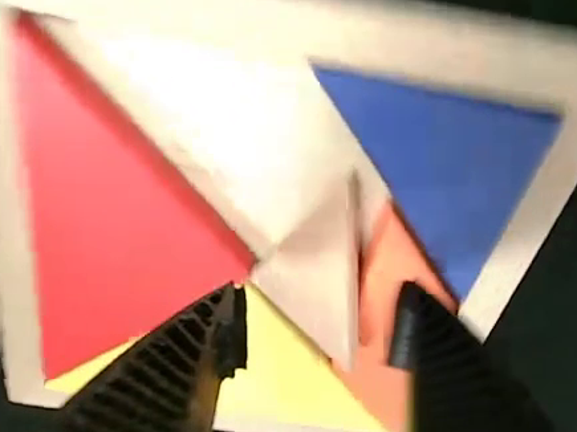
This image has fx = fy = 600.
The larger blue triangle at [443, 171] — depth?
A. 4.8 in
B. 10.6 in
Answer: A.
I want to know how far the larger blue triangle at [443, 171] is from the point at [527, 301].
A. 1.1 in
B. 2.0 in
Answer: B.
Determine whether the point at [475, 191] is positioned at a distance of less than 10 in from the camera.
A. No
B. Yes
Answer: B.
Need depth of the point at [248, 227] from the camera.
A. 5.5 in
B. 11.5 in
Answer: A.
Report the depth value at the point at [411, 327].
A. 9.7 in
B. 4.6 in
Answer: B.
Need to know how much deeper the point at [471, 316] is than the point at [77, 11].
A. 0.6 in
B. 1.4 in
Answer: B.
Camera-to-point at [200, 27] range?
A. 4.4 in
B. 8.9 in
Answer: A.
